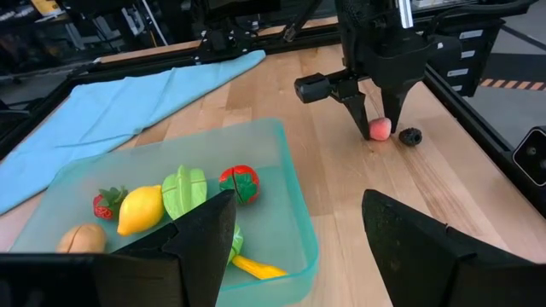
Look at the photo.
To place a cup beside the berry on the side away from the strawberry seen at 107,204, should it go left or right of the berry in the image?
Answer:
right
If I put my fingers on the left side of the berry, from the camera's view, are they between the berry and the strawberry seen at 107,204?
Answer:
yes
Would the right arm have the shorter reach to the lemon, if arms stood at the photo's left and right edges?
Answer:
no
